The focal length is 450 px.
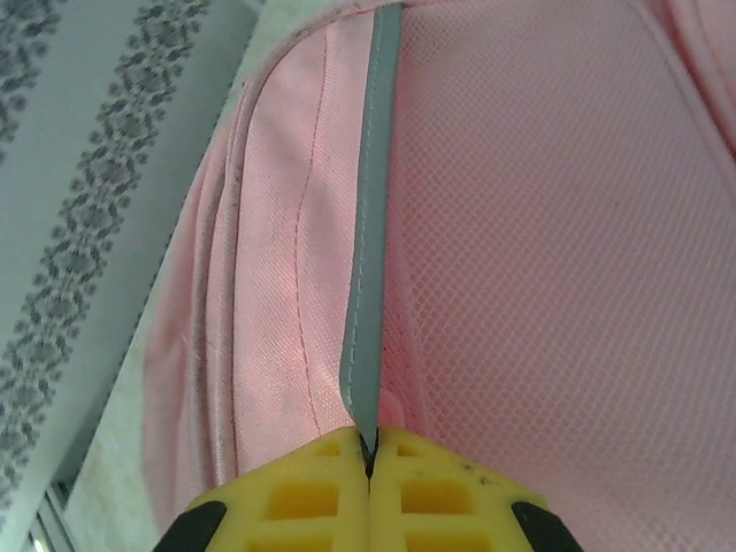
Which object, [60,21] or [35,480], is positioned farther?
[35,480]

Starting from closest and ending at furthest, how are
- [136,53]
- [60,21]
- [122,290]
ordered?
1. [60,21]
2. [136,53]
3. [122,290]

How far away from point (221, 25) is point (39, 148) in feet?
0.890

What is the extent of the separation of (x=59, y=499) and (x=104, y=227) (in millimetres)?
364

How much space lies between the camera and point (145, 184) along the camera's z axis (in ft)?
1.897

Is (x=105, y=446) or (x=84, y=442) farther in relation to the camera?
(x=84, y=442)

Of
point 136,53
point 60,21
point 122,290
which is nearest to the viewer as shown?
point 60,21

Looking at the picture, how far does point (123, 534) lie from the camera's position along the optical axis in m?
0.486

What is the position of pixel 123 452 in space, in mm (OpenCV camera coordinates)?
(-284, 199, 521)

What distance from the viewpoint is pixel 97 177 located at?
535 mm

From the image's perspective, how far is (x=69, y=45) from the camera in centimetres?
47.9

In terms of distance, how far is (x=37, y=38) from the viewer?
458 millimetres

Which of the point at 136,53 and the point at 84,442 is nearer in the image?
the point at 136,53

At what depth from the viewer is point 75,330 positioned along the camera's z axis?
1.869 feet

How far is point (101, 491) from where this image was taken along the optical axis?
52.8cm

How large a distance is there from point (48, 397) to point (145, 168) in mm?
316

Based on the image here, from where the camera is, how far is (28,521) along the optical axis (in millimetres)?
599

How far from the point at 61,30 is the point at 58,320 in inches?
12.88

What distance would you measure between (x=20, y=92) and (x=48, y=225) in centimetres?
14.2

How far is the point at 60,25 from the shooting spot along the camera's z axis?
468 millimetres

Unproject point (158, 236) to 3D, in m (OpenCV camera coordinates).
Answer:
(-0.284, -0.060, 0.610)

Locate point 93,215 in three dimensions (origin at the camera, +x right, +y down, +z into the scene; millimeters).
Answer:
(-334, -80, 546)

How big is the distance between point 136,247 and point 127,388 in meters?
0.181
